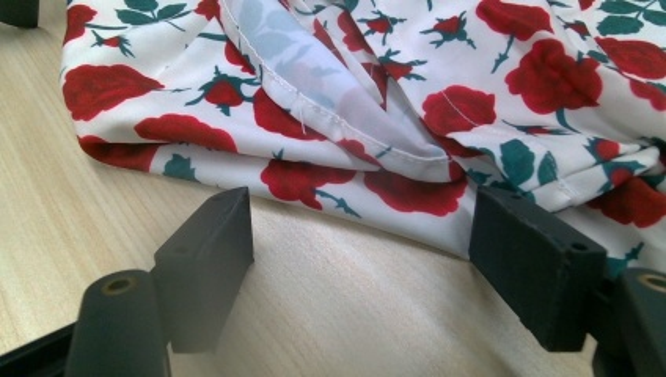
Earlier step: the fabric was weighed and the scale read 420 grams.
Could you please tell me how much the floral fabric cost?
Sorry, I can't tell from the photo.
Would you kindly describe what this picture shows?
A white fabric printed with red roses and green leaves lies bunched on a light wood-look surface, with the two dark jaws of a gripper open in front of it.
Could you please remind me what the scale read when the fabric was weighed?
The scale read 420 grams.
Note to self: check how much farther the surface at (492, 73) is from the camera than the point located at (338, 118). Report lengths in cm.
~2.2cm
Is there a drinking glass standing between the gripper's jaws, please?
No, there is no drinking glass between the jaws.
